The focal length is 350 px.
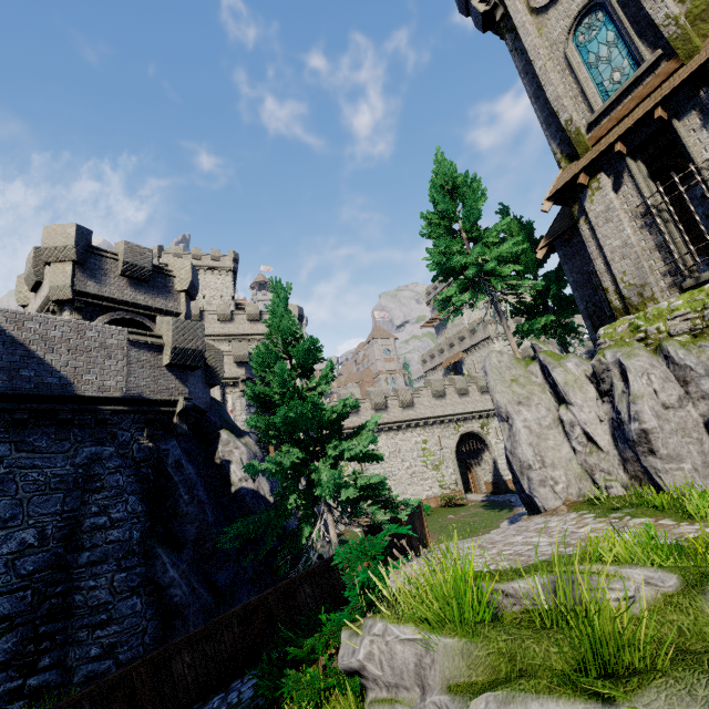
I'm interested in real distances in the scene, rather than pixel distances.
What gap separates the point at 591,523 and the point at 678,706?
6.93m

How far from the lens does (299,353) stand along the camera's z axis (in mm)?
12078

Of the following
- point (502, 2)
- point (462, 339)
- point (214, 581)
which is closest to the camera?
point (214, 581)

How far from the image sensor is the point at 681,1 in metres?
10.7

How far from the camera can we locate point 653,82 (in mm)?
11234

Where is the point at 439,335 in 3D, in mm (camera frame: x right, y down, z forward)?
(17975, -4112, 75188)

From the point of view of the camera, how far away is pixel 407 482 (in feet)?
108

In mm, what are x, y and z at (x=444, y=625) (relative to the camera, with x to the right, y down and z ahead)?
(1011, 3034, 3971)

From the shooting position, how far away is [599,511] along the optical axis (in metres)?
8.85

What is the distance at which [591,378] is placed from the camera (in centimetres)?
1184

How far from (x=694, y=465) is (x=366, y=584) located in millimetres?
8587

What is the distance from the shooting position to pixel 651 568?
12.3 feet

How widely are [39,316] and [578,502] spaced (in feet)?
56.3

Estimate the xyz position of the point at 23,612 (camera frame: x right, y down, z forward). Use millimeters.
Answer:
(-8483, 6607, 9094)

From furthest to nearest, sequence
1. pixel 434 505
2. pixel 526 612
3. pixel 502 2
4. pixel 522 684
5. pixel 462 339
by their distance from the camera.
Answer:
1. pixel 462 339
2. pixel 434 505
3. pixel 502 2
4. pixel 526 612
5. pixel 522 684

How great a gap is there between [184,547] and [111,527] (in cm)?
220

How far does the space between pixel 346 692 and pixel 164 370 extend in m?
11.8

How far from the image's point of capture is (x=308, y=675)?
5004 mm

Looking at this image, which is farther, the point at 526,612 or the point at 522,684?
the point at 526,612

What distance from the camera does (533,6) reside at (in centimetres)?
1502

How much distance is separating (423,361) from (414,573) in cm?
6637

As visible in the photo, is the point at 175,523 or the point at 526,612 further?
the point at 175,523
